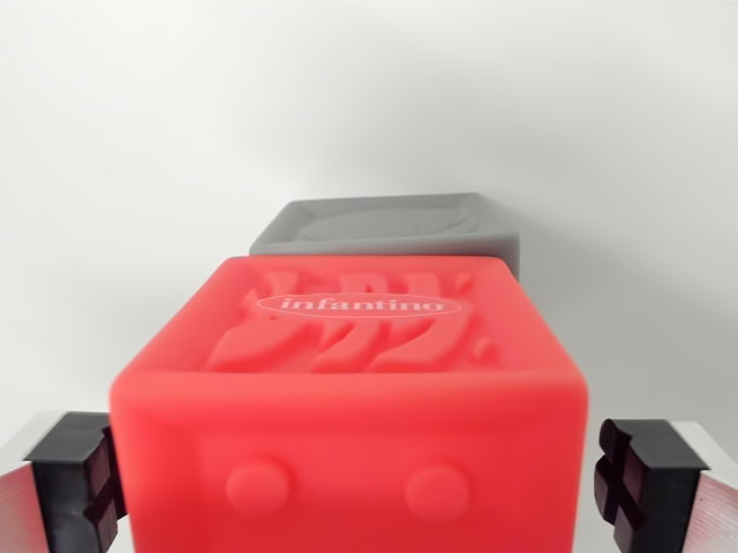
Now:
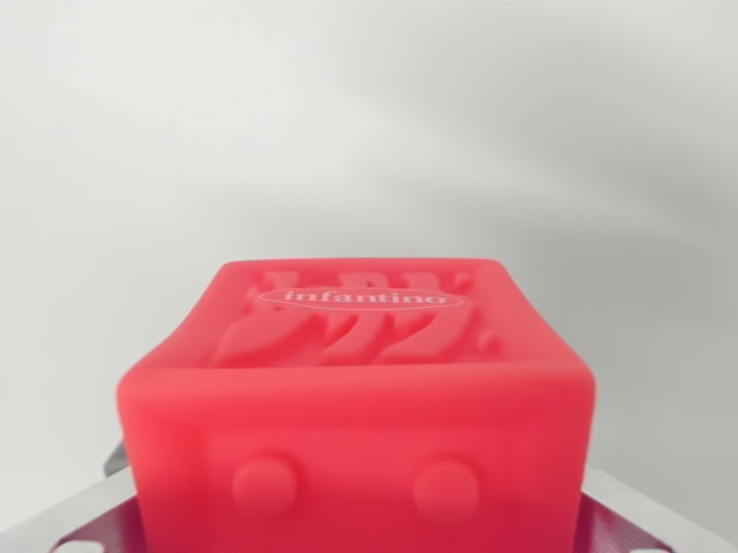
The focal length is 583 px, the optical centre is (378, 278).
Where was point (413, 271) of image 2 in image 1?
moved
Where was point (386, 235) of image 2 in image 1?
out of view
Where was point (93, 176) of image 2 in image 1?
out of view
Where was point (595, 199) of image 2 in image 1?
out of view
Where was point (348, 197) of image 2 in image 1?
out of view
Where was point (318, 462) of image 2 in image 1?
moved
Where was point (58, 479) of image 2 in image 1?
[106, 330]
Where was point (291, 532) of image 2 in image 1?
moved
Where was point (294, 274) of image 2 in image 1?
moved
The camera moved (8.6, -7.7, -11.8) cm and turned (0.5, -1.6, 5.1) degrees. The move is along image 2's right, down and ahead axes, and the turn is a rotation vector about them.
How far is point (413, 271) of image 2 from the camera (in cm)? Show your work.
Match in image 1: it moved, so can't triangulate
Estimated depth ≈ 10.6 cm
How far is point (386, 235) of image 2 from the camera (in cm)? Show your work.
Match in image 1: out of view, so can't triangulate
Estimated depth ≈ 25.9 cm
